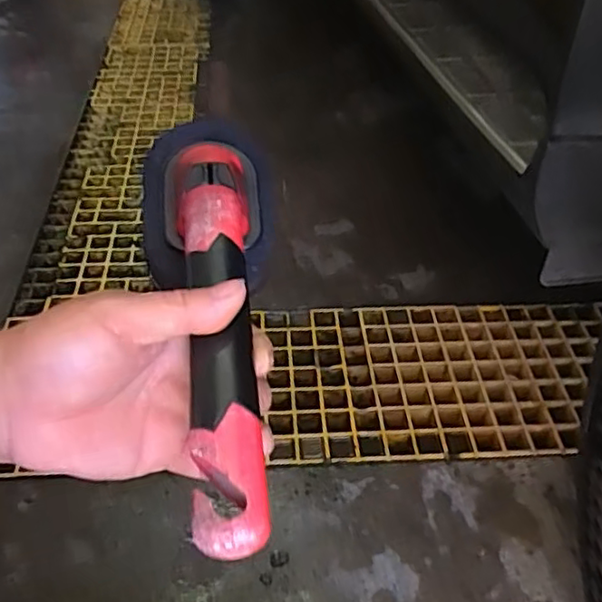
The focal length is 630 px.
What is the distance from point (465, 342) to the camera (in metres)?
0.965

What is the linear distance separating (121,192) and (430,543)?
853 mm

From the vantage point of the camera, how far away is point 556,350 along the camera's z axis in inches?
37.68

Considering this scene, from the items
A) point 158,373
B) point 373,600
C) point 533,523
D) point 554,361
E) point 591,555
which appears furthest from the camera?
point 554,361

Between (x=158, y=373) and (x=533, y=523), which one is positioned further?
(x=533, y=523)

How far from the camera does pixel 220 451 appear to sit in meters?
0.250

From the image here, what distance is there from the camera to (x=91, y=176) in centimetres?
126.5

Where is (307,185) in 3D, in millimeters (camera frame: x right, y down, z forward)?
(16, -279, 1525)

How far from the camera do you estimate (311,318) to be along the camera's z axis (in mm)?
988

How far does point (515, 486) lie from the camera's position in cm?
77.8

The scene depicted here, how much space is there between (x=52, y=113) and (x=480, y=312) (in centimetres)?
106.3

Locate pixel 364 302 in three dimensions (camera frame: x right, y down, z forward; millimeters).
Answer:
(101, 2, 1016)

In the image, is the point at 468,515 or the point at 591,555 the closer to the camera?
the point at 591,555

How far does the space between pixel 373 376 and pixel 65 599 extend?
1.574ft

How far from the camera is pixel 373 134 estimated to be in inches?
59.24

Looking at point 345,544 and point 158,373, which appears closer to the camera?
point 158,373

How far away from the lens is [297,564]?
689mm

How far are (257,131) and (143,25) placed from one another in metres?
0.686

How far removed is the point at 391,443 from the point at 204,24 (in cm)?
154.4

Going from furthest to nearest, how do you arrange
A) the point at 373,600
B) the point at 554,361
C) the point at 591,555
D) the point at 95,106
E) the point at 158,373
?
the point at 95,106
the point at 554,361
the point at 373,600
the point at 591,555
the point at 158,373

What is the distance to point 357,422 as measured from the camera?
2.804 ft

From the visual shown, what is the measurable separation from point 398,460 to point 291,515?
15.9cm

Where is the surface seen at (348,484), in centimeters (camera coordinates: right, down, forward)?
(5.8, 22.4, 77.4)
